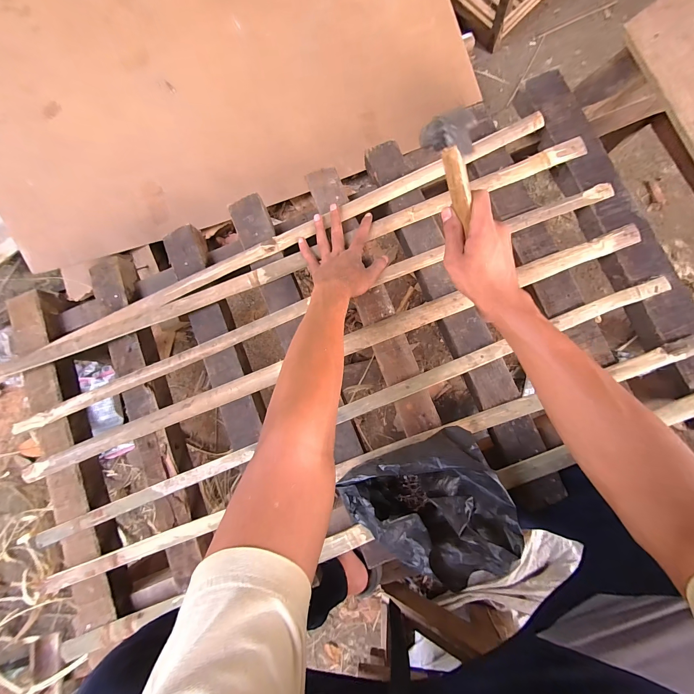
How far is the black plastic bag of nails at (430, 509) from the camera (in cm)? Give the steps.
Opposite edges: (399, 448), (475, 584)
Real size ≈ 20.4 cm
Size in pixels = sqrt((475 - 399)^2 + (584 - 448)^2) = 156 px
Focal length ≈ 300 px
Distance from the camera = focal length * real size / size in pixels = 300 * 20.4 / 156 = 39.2 cm
